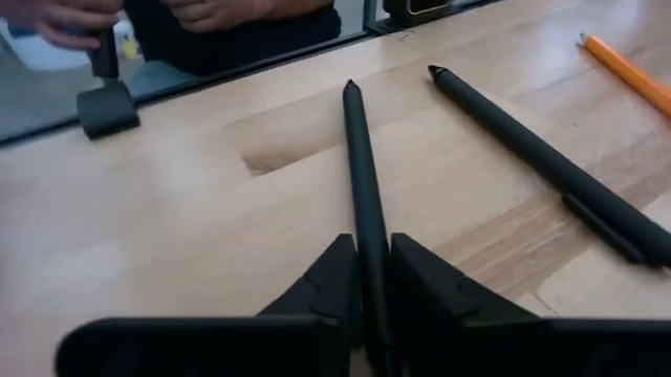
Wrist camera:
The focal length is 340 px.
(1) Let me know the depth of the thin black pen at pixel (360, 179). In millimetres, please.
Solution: ~128 mm
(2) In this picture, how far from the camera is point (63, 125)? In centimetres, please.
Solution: ~17.8 cm
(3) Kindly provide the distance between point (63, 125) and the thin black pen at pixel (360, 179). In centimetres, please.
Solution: ~16.4 cm
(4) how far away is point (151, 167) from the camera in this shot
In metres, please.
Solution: ~0.150 m
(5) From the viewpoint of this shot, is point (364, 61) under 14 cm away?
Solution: No
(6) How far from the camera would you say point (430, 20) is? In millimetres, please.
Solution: ~251 mm
